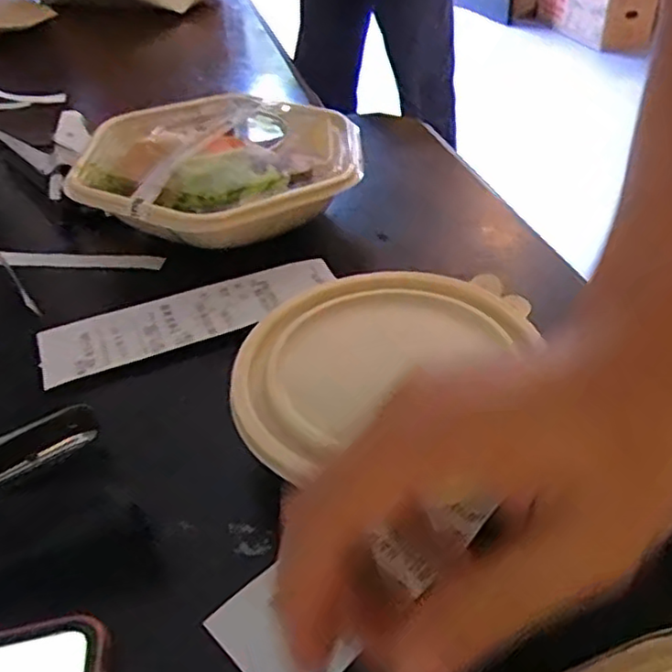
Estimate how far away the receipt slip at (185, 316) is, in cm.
39.5
